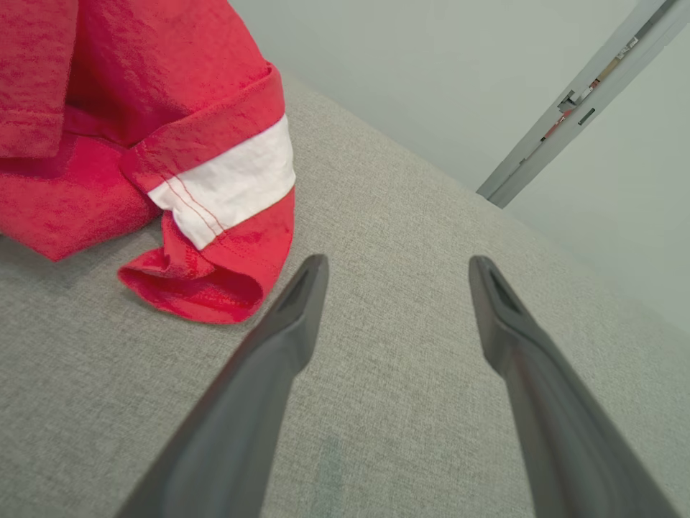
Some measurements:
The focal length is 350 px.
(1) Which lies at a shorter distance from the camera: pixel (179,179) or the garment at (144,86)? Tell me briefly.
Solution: The garment at (144,86).
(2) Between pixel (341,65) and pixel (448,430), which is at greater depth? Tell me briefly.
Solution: The more distant is pixel (341,65).
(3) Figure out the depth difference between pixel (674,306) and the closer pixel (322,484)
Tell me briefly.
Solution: Pixel (674,306) is 59.3 centimetres farther back.
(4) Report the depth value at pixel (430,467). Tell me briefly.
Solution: Depth: 18.3 centimetres.
